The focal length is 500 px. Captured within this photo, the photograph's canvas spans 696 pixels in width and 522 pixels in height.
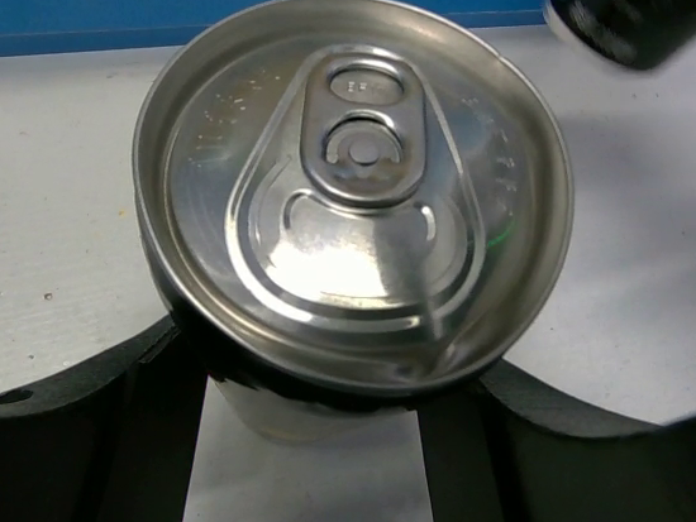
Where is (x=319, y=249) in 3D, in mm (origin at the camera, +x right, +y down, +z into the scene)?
(-5, -2, 81)

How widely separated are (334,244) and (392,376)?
0.02 meters

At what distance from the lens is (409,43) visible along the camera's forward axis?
10.7 centimetres

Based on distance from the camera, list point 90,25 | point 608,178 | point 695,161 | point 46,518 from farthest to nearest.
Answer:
point 695,161 > point 608,178 > point 90,25 > point 46,518

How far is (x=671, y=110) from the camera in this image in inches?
12.71

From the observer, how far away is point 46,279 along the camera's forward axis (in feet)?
0.60

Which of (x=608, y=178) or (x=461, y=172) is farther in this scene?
(x=608, y=178)

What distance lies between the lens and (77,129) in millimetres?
210

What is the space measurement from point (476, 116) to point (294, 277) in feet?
0.17

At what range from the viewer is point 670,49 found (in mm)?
166

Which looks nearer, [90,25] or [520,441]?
[520,441]

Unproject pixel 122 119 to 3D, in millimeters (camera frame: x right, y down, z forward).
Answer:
(-102, -64, 218)

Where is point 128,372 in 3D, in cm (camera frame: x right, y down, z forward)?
(-3.9, 2.0, 8.7)

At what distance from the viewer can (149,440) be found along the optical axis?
0.311ft

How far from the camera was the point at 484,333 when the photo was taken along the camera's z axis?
82 millimetres

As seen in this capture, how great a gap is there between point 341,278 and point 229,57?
5.3cm

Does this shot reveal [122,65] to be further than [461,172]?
Yes

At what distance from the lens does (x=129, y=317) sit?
7.34 inches

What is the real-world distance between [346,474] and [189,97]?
14.7 cm

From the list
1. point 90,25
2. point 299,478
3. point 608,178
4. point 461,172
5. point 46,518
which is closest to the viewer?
point 46,518

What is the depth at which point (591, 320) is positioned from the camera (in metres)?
0.24

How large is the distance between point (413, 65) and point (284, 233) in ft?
0.15

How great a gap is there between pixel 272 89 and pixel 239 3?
0.19 metres
